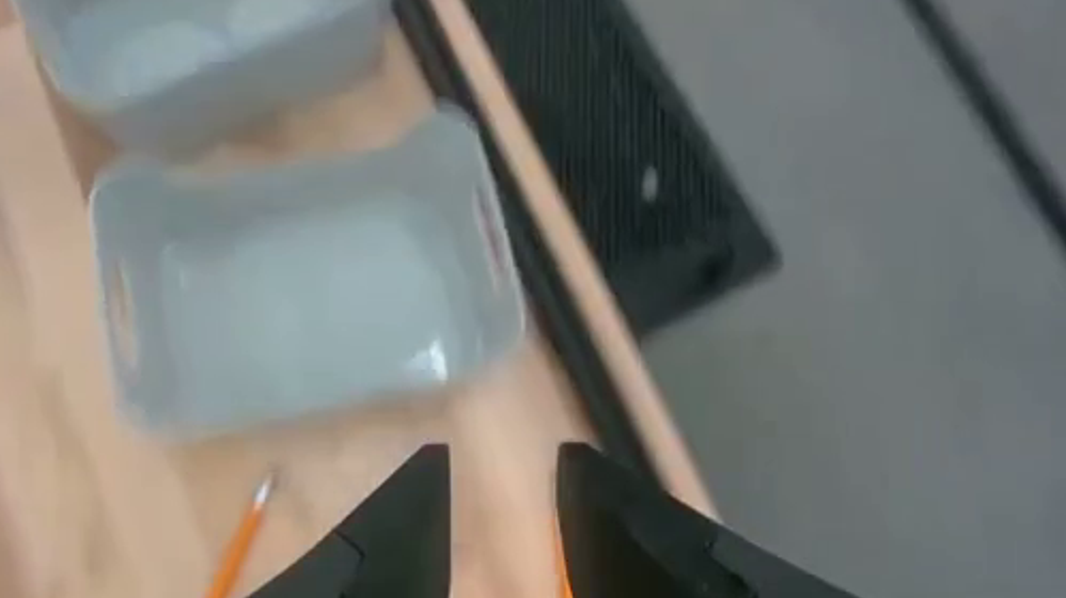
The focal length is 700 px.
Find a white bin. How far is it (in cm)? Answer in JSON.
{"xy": [186, 43], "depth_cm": 44.5}
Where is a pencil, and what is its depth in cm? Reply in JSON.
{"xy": [238, 547], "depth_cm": 37.8}
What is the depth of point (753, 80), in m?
1.492
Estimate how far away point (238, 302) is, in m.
0.411
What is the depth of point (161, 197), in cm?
36.7
